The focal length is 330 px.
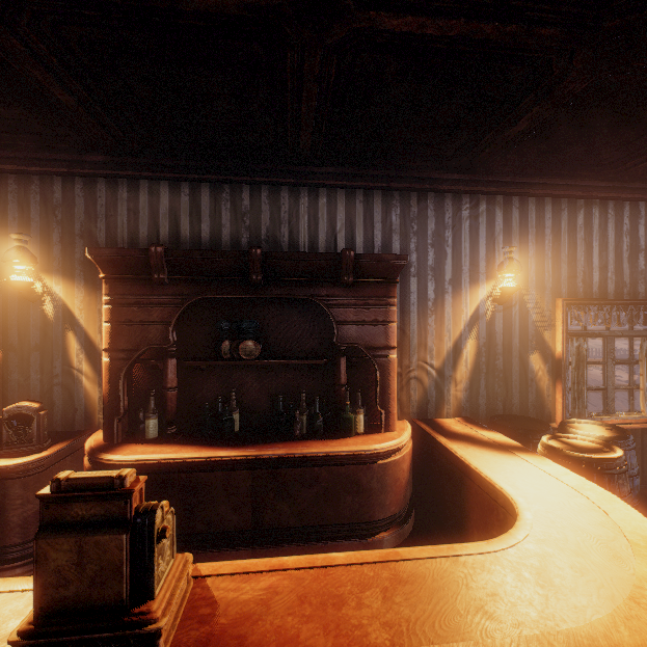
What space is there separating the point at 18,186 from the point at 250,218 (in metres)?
2.47

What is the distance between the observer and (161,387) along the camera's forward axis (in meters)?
3.70

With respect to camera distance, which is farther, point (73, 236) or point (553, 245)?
point (553, 245)

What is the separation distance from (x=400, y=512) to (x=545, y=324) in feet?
9.58

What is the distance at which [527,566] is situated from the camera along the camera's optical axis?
1605mm

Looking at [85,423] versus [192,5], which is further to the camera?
[85,423]

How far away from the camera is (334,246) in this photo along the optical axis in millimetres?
3937

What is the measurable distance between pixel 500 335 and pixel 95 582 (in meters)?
4.29

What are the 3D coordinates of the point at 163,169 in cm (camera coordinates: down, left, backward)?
(-170, 177, -369)

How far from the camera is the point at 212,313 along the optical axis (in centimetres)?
375

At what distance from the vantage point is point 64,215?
12.0 feet

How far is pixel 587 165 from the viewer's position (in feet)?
12.3

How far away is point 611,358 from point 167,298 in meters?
5.46

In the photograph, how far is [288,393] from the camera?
3.83 meters

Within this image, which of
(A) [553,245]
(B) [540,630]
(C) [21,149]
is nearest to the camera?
(B) [540,630]

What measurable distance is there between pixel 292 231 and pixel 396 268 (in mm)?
1292

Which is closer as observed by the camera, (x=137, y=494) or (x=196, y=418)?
(x=137, y=494)

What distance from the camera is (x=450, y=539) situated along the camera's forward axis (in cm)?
308

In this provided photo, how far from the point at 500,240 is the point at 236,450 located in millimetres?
3892

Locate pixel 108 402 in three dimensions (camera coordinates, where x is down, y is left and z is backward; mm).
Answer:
(780, 2124, -3319)

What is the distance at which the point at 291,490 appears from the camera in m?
3.06

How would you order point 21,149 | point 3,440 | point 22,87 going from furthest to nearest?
1. point 21,149
2. point 3,440
3. point 22,87

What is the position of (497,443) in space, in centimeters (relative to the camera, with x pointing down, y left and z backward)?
(116, -169, -320)
